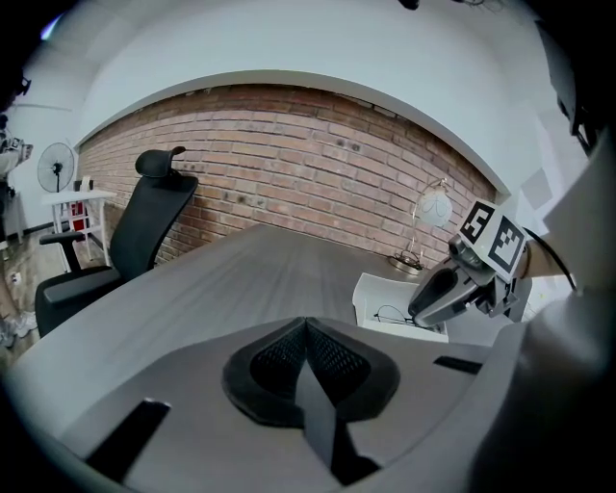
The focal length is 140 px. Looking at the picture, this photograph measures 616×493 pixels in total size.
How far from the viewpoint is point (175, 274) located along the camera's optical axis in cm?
17.8

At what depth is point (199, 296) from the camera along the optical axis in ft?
0.528

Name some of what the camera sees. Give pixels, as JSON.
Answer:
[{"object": "glasses", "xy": [389, 316]}]

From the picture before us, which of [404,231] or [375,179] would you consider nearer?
[375,179]

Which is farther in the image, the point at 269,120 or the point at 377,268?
the point at 269,120

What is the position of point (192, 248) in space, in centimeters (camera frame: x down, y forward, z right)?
(0.5, 75.1, -67.5)

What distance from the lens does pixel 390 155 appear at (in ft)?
1.810

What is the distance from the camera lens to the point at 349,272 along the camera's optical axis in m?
0.383

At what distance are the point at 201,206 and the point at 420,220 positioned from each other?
1149 mm

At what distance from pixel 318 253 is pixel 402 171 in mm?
576

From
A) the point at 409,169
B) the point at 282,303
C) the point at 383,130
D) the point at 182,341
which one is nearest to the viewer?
the point at 182,341

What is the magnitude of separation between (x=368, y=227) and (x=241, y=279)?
1.996ft

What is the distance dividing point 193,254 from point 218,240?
0.106 m

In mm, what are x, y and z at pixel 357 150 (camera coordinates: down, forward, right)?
(-436, 560, 233)

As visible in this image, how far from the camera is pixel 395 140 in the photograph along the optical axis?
52.6 centimetres

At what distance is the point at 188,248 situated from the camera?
754 mm

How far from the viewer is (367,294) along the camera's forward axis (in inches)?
9.73

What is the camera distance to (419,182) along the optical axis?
573 mm
